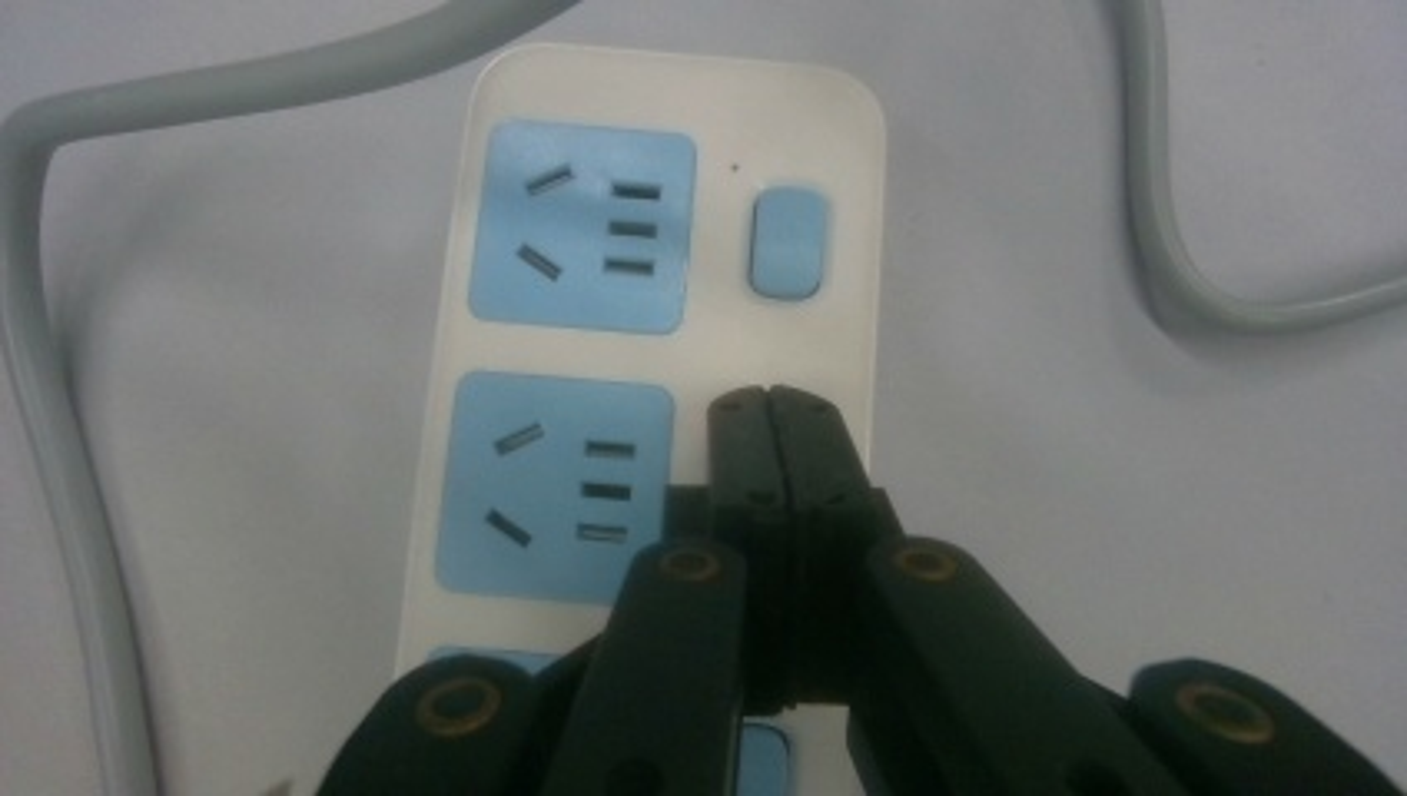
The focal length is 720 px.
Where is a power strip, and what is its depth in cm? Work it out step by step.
Position in the image: (662, 266)
Opposite edges: (434, 349), (870, 395)
Size in pixels = √((870 − 434)² + (395 − 349)²) = 438 px
Actual size ≈ 6.9 cm
Distance = focal length × actual size ÷ size in pixels = 720 × 6.9 ÷ 438 = 11.3 cm
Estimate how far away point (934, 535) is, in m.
0.140
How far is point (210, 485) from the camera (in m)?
0.138
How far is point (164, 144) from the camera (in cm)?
14.5
